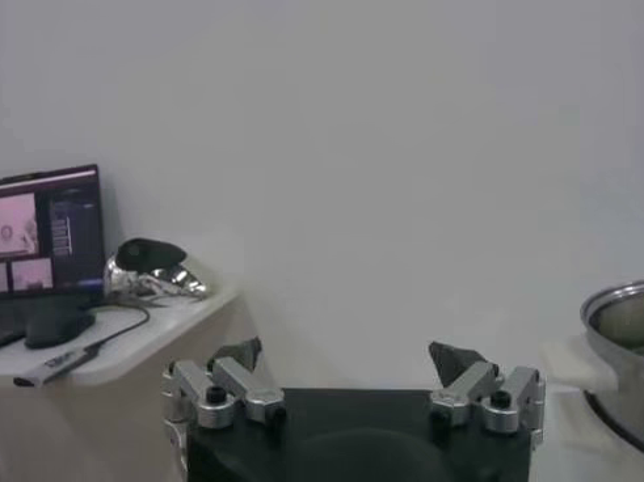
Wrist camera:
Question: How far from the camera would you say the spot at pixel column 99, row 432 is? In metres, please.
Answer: Close to 0.933 metres.

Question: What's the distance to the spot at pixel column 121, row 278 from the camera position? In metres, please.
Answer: 0.744 metres or so.

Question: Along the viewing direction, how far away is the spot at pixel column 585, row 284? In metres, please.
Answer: That's 0.665 metres.

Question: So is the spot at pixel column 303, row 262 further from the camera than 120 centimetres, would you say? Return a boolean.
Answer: false

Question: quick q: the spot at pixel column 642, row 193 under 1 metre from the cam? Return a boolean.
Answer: true

